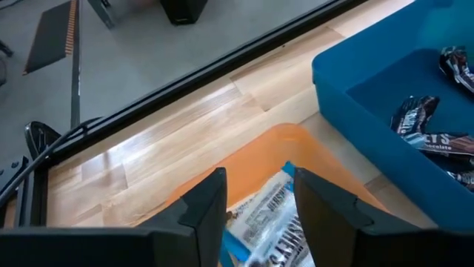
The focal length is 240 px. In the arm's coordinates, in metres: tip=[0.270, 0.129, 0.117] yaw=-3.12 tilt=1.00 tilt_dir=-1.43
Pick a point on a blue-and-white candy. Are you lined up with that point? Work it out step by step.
Blue-and-white candy: at (268, 223)
Where the gripper would land if lowered straight down: (274, 233)
Error right in the image: about -0.005 m
Error up in the image: about 0.007 m
Image right, in the arm's axes = (cos(yaw), sin(yaw)) = (cos(-3.12), sin(-3.12)) = (-1.000, -0.022)
Image up, in the arm's axes = (-sin(yaw), cos(yaw)) = (0.022, -1.000)
Move = error right * image right + error up * image up = -0.005 * (-1.000, -0.022) + 0.007 * (0.022, -1.000) = (0.005, -0.007) m
Target = tip + move = (0.270, 0.129) + (0.005, -0.007) = (0.275, 0.122) m
Distance to move = sqrt(0.005^2 + (-0.007)^2) = 0.009 m
Lined up (within 0.02 m)? 0.009 < 0.02, so yes
